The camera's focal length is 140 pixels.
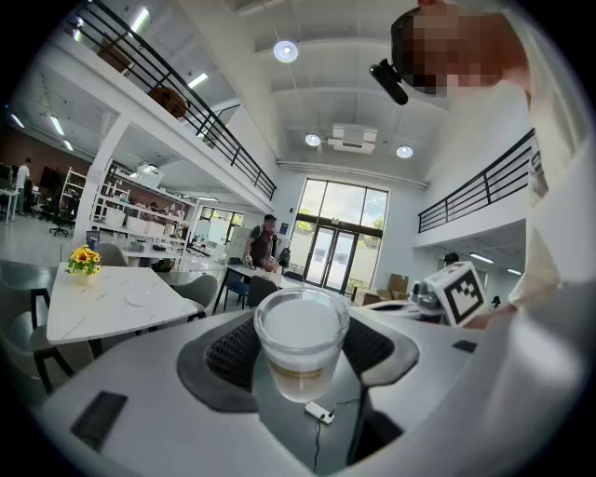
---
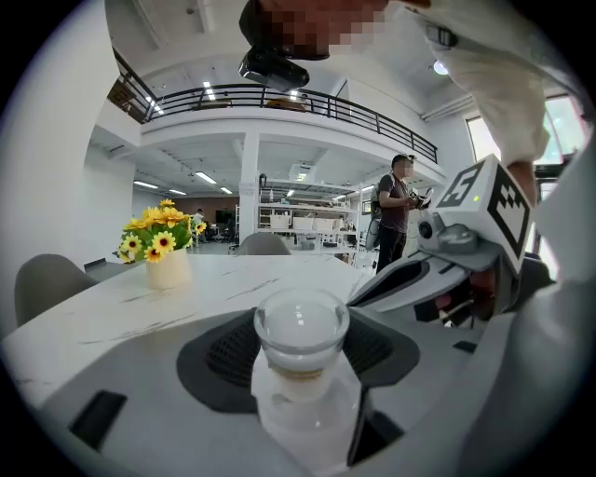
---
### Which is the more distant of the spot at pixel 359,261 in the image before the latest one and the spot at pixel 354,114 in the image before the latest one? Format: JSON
{"result": "spot at pixel 359,261 in the image before the latest one"}

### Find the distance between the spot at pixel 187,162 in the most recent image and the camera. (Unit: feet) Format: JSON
{"result_ft": 10.7}

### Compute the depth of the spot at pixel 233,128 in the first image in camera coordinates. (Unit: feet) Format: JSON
{"result_ft": 10.3}

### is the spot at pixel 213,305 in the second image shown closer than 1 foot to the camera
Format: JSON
{"result": true}

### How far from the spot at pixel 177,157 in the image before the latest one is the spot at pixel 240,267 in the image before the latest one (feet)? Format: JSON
{"result_ft": 9.7}

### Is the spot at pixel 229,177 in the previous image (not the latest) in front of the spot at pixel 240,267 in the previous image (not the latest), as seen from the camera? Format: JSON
{"result": false}

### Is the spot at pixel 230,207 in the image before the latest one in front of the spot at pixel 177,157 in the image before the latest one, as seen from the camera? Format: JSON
{"result": false}

